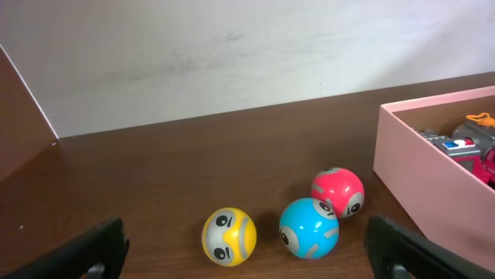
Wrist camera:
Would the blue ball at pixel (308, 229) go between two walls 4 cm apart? No
